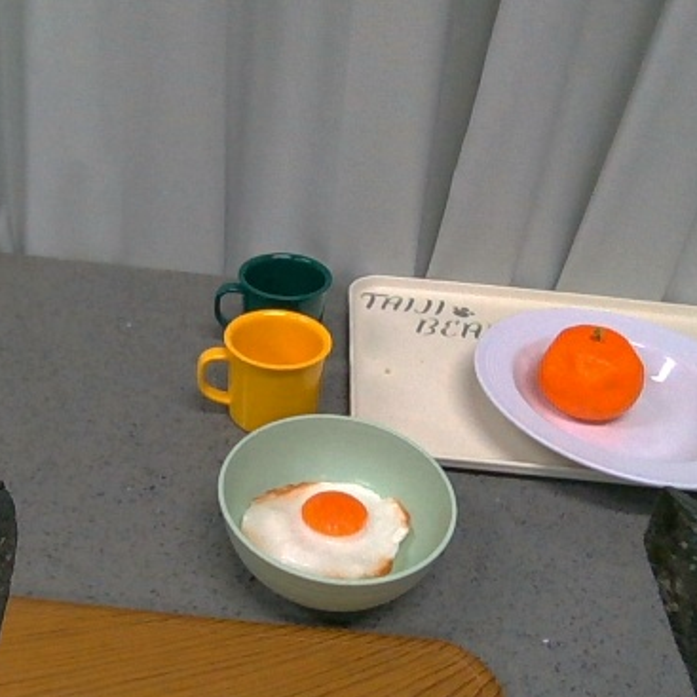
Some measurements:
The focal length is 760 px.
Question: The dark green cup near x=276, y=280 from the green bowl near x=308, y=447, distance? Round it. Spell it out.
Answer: eight inches

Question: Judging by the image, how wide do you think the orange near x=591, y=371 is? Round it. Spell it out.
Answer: three inches

